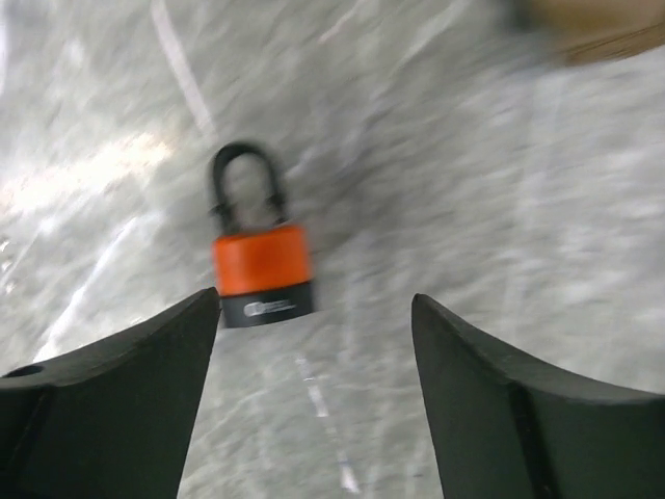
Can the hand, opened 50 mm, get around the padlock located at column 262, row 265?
yes
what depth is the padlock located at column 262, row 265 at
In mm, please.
185 mm
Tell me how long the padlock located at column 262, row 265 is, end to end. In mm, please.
86 mm
